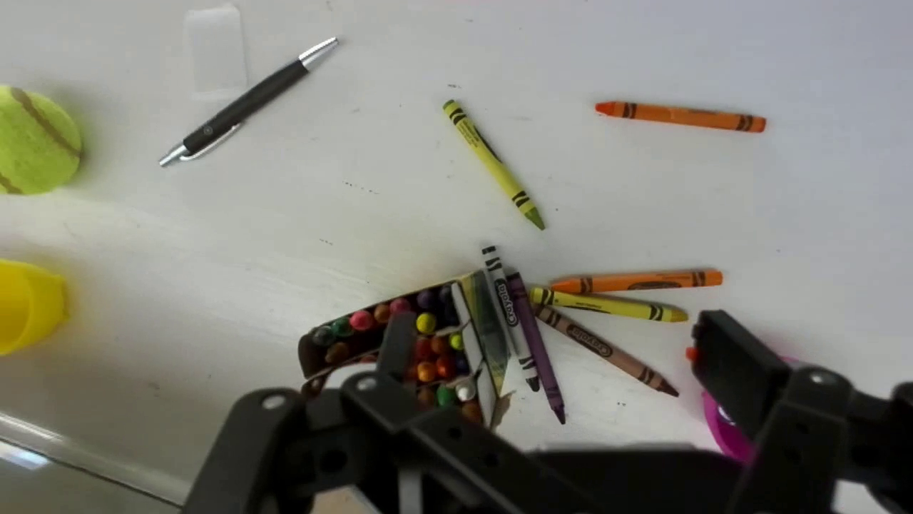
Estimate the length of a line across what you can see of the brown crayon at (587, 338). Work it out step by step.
Real size ≈ 9.4 cm
Edge pixels: (533, 306), (678, 394)
Size in the image = sqrt((678 - 533)^2 + (394 - 306)^2) = 170 px
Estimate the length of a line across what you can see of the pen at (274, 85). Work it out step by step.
Real size ≈ 12.7 cm
Edge pixels: (176, 160), (337, 38)
Size in the image = sqrt((337 - 176)^2 + (160 - 38)^2) = 202 px
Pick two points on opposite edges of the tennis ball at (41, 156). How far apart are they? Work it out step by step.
Real size ≈ 5.7 cm
Edge pixels: (41, 96), (41, 193)
Size in the image = 193 - 96 = 97 px
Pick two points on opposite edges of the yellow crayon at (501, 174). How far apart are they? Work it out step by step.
Real size ≈ 9.2 cm
Edge pixels: (447, 102), (543, 229)
Size in the image = sqrt((543 - 447)^2 + (229 - 102)^2) = 159 px
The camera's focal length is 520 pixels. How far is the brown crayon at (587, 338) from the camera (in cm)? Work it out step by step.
Distance = focal length * real size / size in the image = 520 * 9.4 / 170 = 28.8 cm
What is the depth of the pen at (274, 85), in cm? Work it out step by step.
Distance = focal length * real size / size in the image = 520 * 12.7 / 202 = 32.7 cm
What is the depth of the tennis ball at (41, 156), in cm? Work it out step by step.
Distance = focal length * real size / size in the image = 520 * 5.7 / 97 = 30.6 cm
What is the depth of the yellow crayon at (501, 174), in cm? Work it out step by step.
Distance = focal length * real size / size in the image = 520 * 9.2 / 159 = 30.1 cm
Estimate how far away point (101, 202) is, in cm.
34.6
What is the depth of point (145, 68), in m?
0.336
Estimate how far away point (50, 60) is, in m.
0.347
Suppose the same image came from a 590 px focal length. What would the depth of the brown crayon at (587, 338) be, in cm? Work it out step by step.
Distance = focal length * real size / size in the image = 590 * 9.4 / 170 = 32.6 cm
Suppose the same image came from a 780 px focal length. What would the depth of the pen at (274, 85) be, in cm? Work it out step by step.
Distance = focal length * real size / size in the image = 780 * 12.7 / 202 = 49.0 cm
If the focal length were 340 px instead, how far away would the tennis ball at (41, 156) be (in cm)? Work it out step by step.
Distance = focal length * real size / size in the image = 340 * 5.7 / 97 = 20.0 cm
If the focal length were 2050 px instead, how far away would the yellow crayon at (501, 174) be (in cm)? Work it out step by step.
Distance = focal length * real size / size in the image = 2050 * 9.2 / 159 = 118.6 cm
